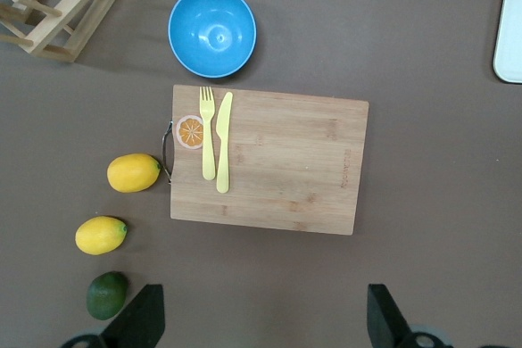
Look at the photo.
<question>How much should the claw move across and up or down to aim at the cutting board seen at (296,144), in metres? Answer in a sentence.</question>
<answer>You point straight at the cutting board seen at (296,144) after moving 0.02 m to the right and 0.05 m up.</answer>
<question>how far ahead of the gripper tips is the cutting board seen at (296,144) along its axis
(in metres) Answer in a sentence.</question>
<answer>The axial distance from the jaws to the cutting board seen at (296,144) is 0.43 m.</answer>
